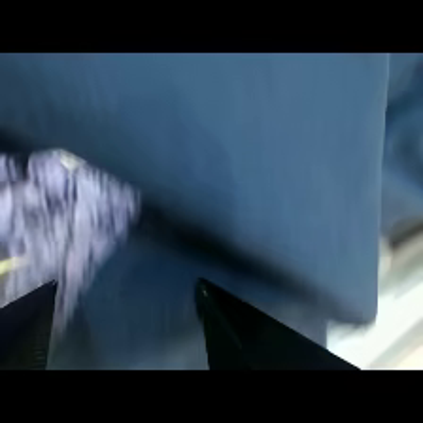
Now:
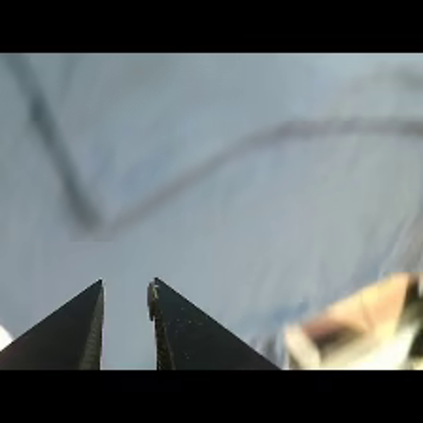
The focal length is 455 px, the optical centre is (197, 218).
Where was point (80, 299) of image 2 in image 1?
on the gripper
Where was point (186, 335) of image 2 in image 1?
on the gripper
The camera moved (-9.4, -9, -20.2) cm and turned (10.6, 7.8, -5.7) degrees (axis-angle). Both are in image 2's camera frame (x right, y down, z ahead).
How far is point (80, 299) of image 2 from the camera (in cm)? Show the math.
Match in image 1: it moves with the camera, so can't triangulate
Depth ≈ 14.0 cm
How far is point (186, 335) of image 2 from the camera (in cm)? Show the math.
Match in image 1: it moves with the camera, so can't triangulate
Depth ≈ 11.6 cm
